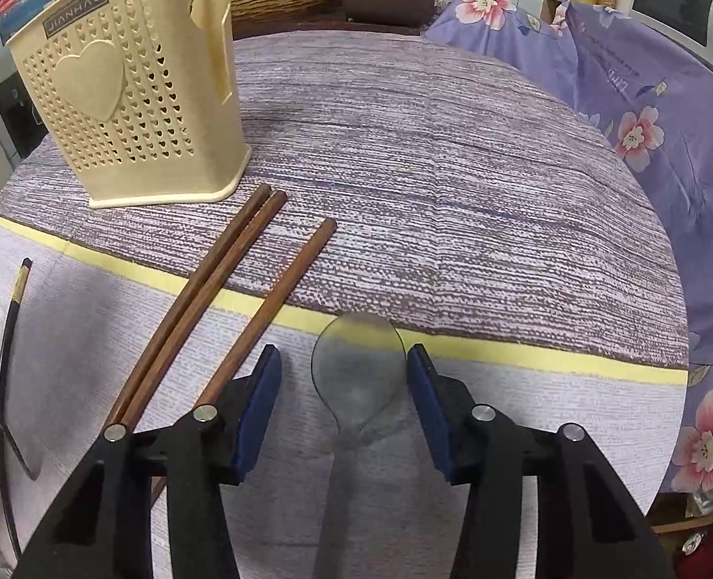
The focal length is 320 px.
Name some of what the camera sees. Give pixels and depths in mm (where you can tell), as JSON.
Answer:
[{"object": "flat grey spoon", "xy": [358, 378], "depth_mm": 124}, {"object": "black chopstick", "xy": [11, 330]}, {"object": "purple floral cloth", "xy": [655, 143]}]

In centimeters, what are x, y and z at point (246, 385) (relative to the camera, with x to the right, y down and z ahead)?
(-3.3, 2.9, 9.0)

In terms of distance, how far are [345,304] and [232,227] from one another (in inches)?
2.92

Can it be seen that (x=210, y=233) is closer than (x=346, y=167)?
Yes

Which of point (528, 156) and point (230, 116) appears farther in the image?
point (528, 156)

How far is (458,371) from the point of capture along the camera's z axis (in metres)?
0.12

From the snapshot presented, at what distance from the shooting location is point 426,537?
8.8 cm

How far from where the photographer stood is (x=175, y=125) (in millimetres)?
132

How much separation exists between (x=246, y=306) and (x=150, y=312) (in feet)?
0.17

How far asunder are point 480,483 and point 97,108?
0.23m

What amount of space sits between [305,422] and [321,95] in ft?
0.91

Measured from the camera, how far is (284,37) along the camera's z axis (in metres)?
0.42

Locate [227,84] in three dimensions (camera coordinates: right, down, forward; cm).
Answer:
(-7.4, -11.8, 14.6)

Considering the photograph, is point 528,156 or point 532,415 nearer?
point 532,415

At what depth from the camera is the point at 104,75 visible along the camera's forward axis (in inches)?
3.70

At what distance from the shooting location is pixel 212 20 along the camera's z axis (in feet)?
0.35

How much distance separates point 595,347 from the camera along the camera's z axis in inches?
4.97

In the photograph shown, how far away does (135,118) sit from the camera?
12.3cm
